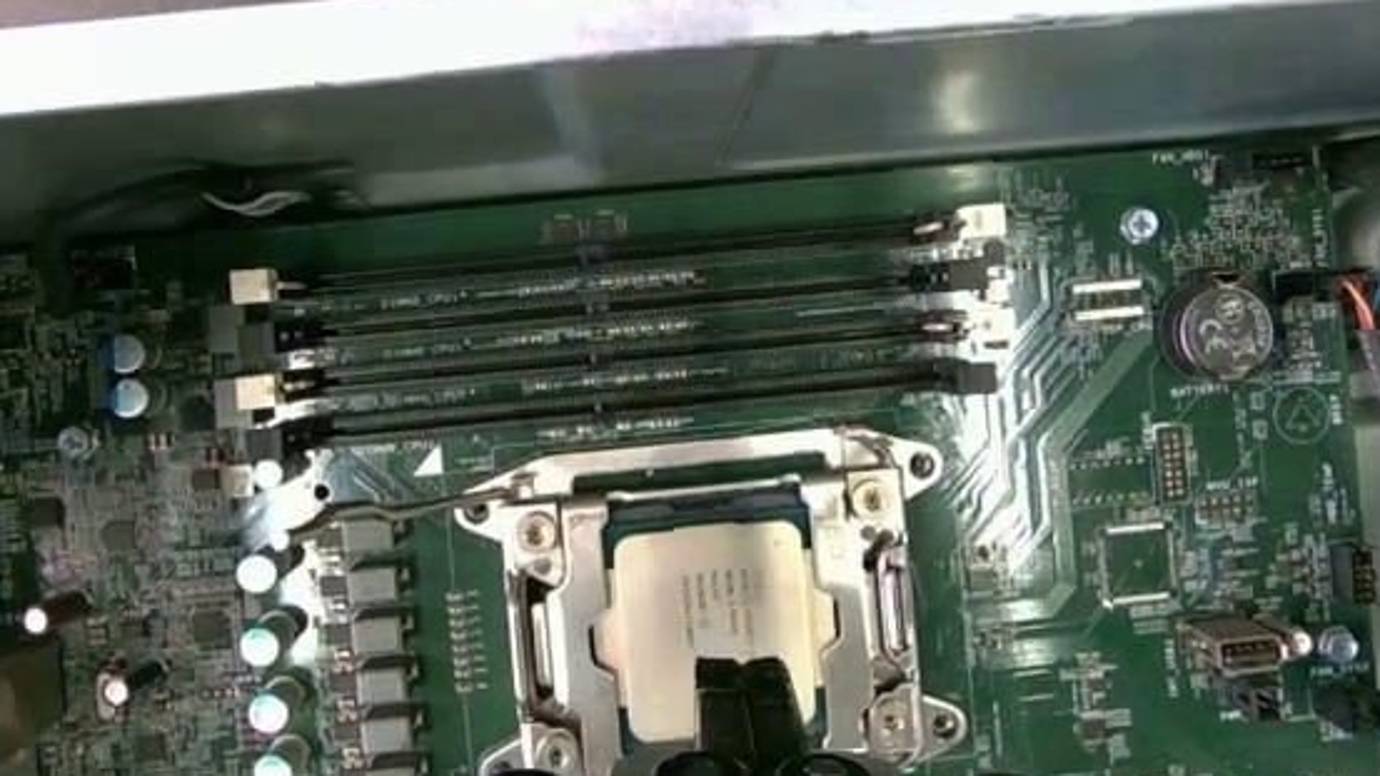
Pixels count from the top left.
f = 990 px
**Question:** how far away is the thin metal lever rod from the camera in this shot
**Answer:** 20.6 centimeters

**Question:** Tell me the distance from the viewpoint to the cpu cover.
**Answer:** 20.0 centimeters

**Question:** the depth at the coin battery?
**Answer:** 20.6 centimeters

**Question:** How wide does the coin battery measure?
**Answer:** 2.4 centimeters

